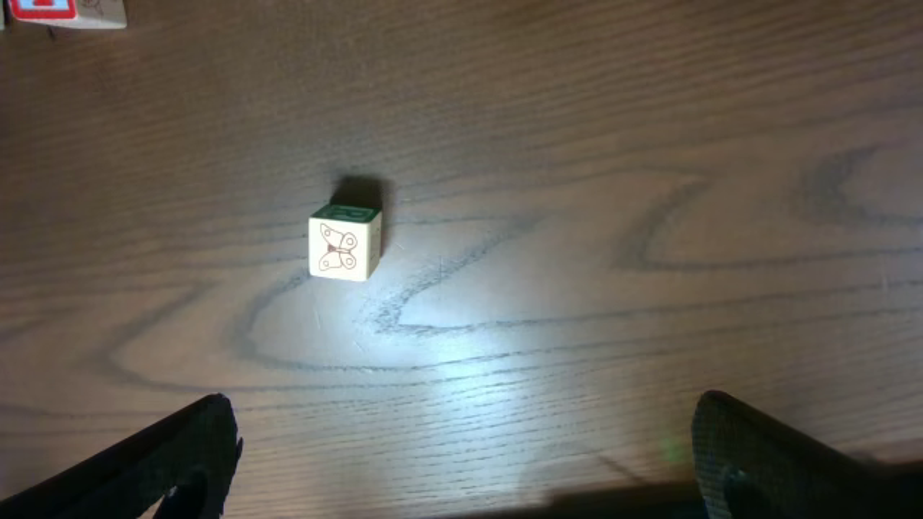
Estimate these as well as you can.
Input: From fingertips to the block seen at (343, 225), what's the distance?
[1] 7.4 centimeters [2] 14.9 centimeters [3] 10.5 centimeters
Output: [2]
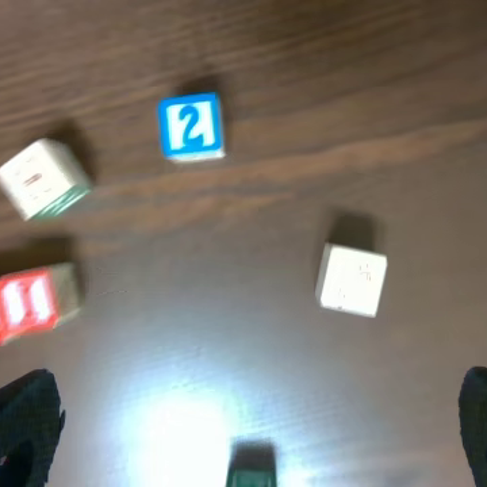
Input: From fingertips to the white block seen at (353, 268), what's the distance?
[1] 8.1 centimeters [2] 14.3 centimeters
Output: [2]
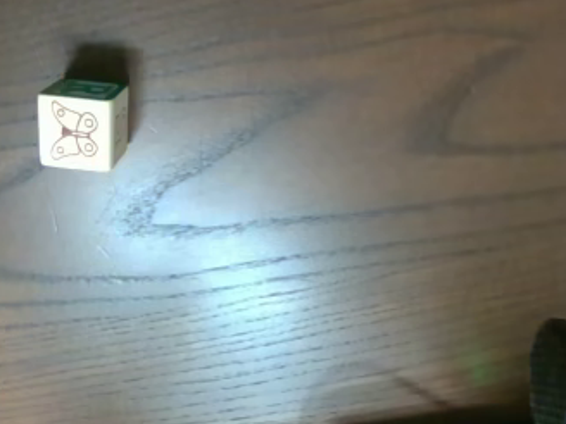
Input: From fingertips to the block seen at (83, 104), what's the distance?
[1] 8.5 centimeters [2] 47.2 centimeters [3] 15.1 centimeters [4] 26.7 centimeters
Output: [3]
